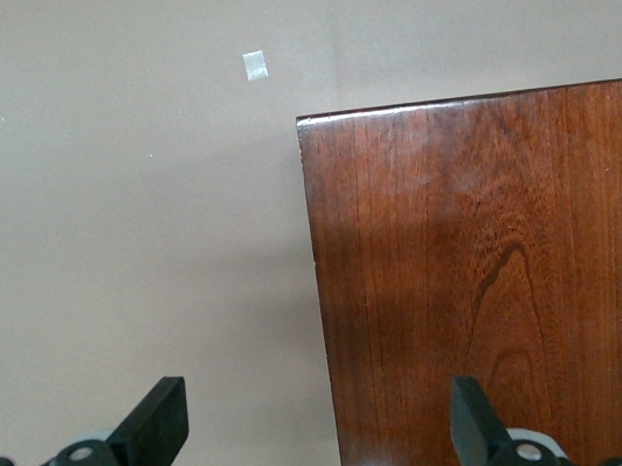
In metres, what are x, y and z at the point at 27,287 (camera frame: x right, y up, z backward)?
(-0.370, -0.072, -0.601)

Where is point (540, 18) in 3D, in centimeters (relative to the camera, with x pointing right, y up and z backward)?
(26.0, 24.3, -50.1)

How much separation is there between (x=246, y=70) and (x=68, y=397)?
500mm

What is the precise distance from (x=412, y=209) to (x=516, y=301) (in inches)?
4.46

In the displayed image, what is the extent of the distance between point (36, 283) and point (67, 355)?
0.10 metres

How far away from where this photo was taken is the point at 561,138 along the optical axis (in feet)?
1.07

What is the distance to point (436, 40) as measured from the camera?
513 millimetres

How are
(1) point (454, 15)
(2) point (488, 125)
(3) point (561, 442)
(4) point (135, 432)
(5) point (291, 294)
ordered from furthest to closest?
(5) point (291, 294) > (1) point (454, 15) > (3) point (561, 442) > (2) point (488, 125) > (4) point (135, 432)

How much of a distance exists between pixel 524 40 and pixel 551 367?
36.4 centimetres

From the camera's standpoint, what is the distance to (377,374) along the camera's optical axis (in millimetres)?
372

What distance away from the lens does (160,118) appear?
0.55m

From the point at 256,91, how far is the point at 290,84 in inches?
1.60

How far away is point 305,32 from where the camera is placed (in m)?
0.52

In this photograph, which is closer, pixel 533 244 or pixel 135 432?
pixel 135 432

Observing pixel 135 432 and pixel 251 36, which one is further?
pixel 251 36

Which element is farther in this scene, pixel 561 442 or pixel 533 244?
pixel 561 442

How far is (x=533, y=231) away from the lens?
341mm

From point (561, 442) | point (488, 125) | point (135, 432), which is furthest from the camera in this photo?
point (561, 442)

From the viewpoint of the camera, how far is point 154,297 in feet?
1.95

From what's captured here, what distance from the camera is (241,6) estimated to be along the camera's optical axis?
0.52m

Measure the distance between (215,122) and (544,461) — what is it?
1.676 feet

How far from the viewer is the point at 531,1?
0.50 metres

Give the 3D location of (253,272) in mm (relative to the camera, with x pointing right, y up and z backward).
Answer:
(-73, -51, -579)
